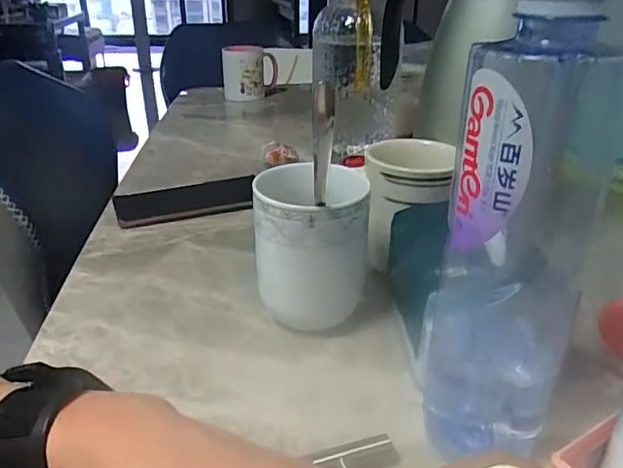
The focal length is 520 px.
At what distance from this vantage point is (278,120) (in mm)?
941

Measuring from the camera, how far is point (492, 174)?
201 mm

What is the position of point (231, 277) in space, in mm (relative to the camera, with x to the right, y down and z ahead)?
(-67, 36, 437)

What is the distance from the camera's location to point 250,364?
0.338 meters

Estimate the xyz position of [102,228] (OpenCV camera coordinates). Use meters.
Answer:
(-0.205, -0.005, 0.508)

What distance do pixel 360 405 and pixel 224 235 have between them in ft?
0.814

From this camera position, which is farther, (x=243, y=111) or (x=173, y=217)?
(x=243, y=111)

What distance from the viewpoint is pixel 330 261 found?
1.105 ft

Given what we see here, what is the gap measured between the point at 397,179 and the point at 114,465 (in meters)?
0.273

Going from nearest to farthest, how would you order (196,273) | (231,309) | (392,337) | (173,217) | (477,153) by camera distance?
(477,153)
(392,337)
(231,309)
(196,273)
(173,217)

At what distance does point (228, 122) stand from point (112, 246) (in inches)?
17.93

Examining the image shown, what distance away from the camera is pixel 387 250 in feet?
1.302

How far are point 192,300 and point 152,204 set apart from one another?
21.1 cm

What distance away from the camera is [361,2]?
24.13 inches

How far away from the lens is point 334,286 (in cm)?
35.1

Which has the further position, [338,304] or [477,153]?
[338,304]

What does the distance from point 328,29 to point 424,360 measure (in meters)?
0.491

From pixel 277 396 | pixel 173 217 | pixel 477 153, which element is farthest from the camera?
pixel 173 217

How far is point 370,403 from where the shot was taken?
1.020ft

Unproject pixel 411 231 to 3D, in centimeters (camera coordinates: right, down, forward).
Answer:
(7.3, -0.2, 37.8)

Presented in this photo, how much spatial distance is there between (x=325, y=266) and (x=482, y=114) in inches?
6.45

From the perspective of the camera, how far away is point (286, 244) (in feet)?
1.068
